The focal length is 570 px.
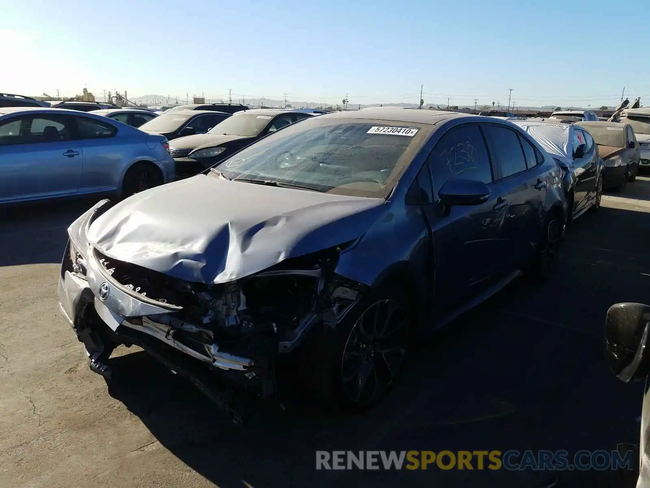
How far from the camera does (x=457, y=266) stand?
4.01 m

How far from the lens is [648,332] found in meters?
1.67

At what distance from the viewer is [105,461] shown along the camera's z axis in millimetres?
2908

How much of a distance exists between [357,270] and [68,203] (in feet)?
26.0

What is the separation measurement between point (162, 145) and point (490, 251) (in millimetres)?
6588

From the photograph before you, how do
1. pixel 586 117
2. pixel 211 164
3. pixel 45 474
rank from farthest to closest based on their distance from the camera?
1. pixel 586 117
2. pixel 211 164
3. pixel 45 474

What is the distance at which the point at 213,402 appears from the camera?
11.0 feet

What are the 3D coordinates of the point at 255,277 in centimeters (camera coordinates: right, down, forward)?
(-37, 18, 300)

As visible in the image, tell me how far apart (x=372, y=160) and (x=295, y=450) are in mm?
1944

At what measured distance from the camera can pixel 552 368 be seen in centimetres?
407

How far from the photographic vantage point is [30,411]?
3.32m

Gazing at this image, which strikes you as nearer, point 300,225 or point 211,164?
point 300,225

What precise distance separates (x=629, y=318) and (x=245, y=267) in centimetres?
165

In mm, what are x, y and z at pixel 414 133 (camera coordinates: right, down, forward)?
(635, -782, 4047)

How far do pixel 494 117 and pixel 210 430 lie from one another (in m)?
3.66

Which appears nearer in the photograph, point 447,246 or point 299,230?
point 299,230

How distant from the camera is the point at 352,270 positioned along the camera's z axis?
3.03 metres

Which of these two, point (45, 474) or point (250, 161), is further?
point (250, 161)

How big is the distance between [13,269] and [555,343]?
17.2 ft

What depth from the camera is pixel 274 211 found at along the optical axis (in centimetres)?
321

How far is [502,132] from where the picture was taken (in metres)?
5.07

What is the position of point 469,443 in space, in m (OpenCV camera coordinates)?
(0.80, 1.11, 3.16)

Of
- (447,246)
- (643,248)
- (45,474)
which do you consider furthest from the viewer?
(643,248)
